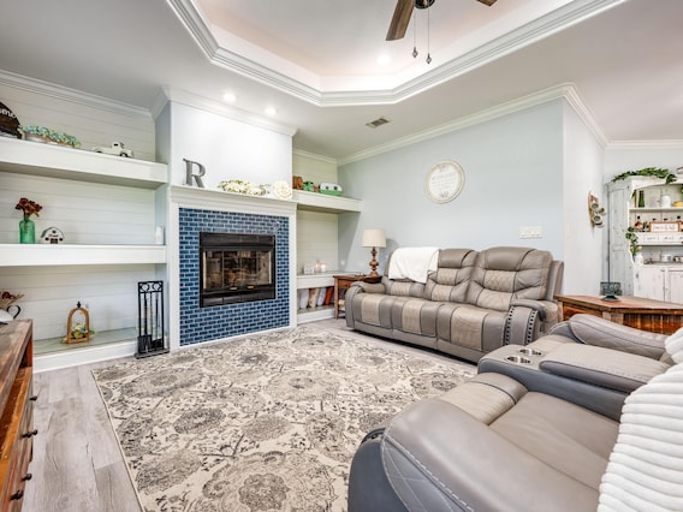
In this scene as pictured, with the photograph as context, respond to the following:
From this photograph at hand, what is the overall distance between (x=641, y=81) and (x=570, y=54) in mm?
1138

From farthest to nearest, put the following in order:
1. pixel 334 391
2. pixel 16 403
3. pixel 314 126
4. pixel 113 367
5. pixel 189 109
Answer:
pixel 314 126
pixel 189 109
pixel 113 367
pixel 334 391
pixel 16 403

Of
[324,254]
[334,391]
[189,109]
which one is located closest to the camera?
[334,391]

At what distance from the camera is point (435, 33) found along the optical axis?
9.59 feet

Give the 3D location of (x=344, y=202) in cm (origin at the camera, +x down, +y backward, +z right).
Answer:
(-89, -514, 3)

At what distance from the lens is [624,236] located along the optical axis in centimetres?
481

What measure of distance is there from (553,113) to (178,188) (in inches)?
160

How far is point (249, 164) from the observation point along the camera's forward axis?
153 inches

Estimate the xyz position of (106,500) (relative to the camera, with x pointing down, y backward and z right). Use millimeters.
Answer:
(1045, -1267, -1007)

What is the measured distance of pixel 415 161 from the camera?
15.2ft

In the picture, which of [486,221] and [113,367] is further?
[486,221]

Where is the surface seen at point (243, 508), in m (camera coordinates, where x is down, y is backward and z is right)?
(1.04, -1.24, -0.40)

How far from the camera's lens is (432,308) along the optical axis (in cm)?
319

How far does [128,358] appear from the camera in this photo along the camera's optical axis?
292cm

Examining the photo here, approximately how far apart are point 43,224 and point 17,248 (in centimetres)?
63

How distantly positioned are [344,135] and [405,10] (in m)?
2.58

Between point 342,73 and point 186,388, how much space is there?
3.59m

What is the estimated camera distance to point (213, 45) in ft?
8.67

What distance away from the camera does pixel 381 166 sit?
16.7ft

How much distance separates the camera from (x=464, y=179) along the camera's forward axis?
13.3ft

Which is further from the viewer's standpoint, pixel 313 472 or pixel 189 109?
pixel 189 109

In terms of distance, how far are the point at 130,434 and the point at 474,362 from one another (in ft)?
8.95

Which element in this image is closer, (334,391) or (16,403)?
(16,403)
